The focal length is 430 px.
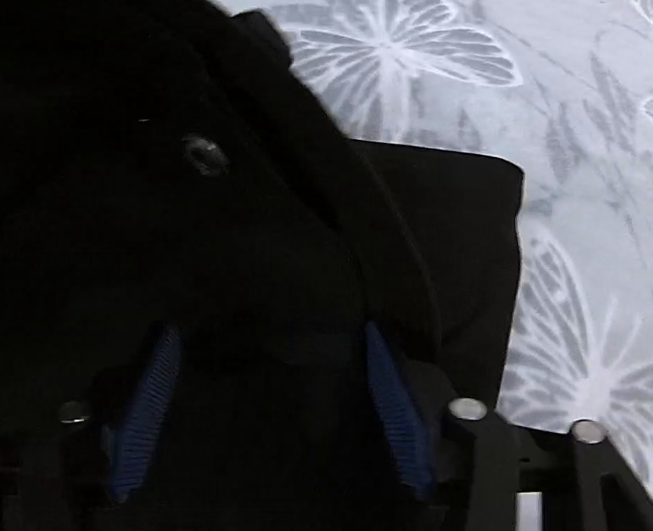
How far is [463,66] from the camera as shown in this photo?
184 millimetres

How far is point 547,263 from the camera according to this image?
14.6cm

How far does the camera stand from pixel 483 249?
143 mm

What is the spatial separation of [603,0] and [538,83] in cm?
12.2

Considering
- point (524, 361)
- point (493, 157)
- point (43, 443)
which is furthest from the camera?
point (493, 157)

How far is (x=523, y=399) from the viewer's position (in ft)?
0.427

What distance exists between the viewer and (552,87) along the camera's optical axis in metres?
0.176

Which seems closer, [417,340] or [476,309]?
[417,340]

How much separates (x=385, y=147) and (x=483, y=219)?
0.048 m

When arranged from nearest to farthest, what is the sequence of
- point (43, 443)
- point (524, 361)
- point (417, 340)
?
point (43, 443), point (417, 340), point (524, 361)

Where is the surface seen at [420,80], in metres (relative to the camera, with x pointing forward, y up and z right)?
(0.182, 0.083, 0.045)

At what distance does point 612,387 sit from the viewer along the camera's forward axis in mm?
126

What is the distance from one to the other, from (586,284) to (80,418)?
0.163 m

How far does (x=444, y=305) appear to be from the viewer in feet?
0.452

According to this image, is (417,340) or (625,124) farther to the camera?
(625,124)

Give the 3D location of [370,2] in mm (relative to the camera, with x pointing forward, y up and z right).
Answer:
(209, 145, 29)

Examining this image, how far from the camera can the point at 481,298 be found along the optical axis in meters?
0.138

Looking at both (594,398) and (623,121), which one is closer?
(594,398)

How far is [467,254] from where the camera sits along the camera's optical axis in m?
0.143

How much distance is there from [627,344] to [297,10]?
230 millimetres

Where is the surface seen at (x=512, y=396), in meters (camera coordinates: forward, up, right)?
(0.131, -0.045, 0.063)

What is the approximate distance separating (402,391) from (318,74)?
154mm

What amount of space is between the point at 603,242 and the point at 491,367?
0.234 ft
